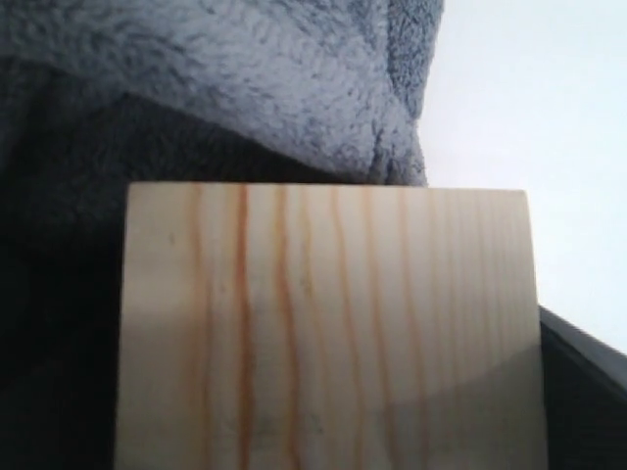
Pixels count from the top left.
1. What move do the gripper fingers need, in their own frame, to reach the cube at (x=328, y=323)?
(A) right by 0in; down by 1in; back by 1in
(B) right by 0in; up by 1in; back by 1in
(B) right by 0in; up by 1in; back by 1in
2. Which way to the towel at (x=245, y=78) from the tool tip, left or right?
(A) left
(B) right
(A) left
3. Which vertical adjustment, up or down in the camera picture, aims the jaws straight at the towel at (x=245, y=78)?
(A) down
(B) up
(B) up
